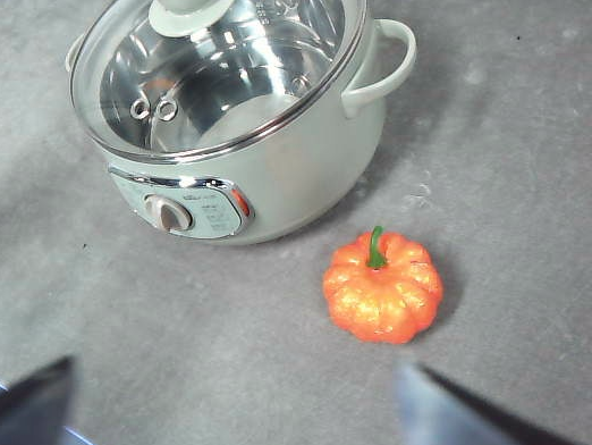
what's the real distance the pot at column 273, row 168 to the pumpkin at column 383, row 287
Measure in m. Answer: Roughly 0.113 m
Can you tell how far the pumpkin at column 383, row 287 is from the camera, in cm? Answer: Roughly 35.3 cm
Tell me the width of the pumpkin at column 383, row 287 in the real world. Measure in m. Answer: Roughly 0.081 m
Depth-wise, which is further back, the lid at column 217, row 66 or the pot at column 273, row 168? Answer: The lid
